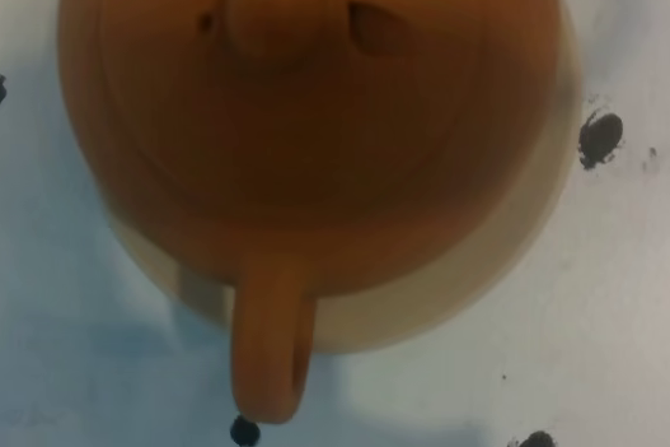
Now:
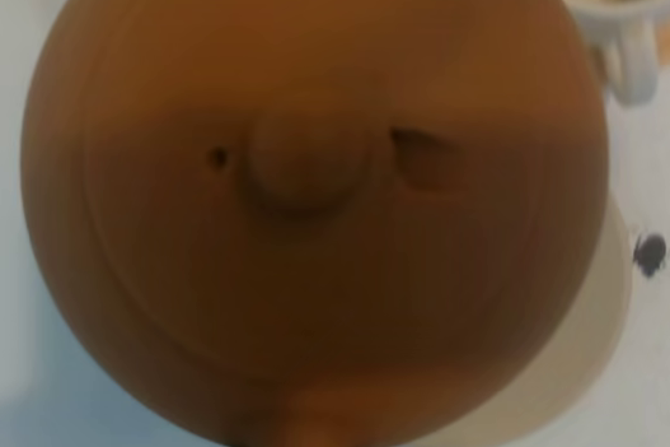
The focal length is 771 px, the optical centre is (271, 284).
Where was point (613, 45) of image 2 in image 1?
out of view
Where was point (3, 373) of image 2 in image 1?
out of view
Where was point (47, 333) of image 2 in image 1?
out of view
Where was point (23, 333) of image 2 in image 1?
out of view
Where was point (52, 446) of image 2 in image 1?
out of view
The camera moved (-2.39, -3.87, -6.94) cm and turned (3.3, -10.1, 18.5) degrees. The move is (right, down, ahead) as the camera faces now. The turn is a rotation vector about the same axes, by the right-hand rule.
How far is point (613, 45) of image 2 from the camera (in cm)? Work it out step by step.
Match in image 1: out of view, so can't triangulate
Estimated depth ≈ 22.5 cm
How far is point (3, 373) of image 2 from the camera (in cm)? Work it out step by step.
Match in image 1: out of view, so can't triangulate
Estimated depth ≈ 30.5 cm
